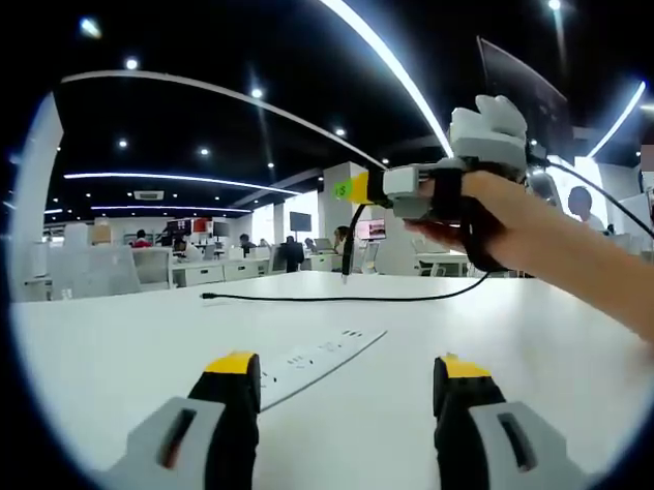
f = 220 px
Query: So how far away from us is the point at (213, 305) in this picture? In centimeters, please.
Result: 39.4 centimeters.
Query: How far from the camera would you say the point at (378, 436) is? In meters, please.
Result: 0.087 meters.
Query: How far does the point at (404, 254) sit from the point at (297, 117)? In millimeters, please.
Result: 3656 millimeters.
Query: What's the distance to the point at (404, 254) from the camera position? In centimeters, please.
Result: 478.1 centimeters.
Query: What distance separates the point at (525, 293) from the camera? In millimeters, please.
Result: 302 millimeters.
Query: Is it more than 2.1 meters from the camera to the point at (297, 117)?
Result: Yes.
